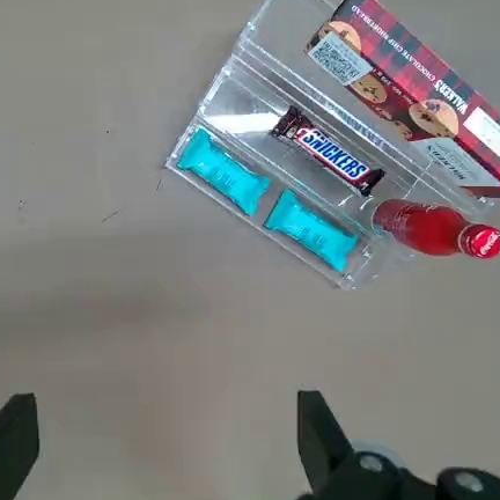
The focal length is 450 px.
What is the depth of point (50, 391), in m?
0.663
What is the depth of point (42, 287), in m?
0.638
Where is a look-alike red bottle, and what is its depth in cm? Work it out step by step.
Pixel: (438, 234)
Edges: (434, 254), (442, 205)
Size in the image = √((442 - 434)² + (254 - 205)²) = 50 px
True size ≈ 4.9 cm
Distance from the camera = focal length · true size / size in the image = 450 · 4.9 / 50 = 44.1 cm
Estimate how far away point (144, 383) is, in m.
0.663
